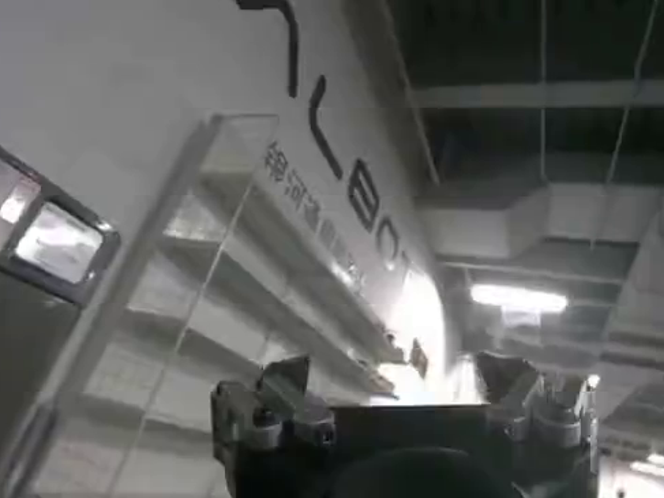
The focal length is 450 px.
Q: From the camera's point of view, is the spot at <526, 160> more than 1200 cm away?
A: No.
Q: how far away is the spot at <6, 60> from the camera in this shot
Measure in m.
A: Approximately 1.433 m.
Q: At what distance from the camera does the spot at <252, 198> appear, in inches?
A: Its depth is about 83.8 in.
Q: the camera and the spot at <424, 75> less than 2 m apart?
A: No.
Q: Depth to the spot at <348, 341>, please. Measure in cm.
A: The spot at <348, 341> sits about 403.4 cm away.
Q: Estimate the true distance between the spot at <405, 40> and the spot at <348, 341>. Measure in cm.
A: Around 272.6 cm, point to point.
